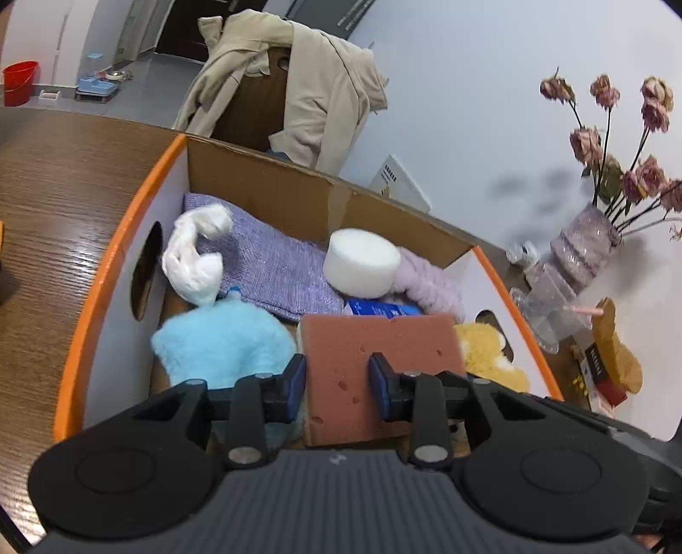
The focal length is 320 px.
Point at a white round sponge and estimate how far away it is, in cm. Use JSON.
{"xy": [361, 262], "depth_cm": 24.8}
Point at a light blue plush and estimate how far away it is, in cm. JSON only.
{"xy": [221, 343], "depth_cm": 15.0}
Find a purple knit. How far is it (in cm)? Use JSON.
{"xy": [275, 270], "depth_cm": 21.9}
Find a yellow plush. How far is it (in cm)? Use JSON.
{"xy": [481, 343], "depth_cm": 25.1}
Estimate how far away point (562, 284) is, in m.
0.508
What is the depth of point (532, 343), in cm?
26.6
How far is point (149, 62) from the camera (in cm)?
251.4
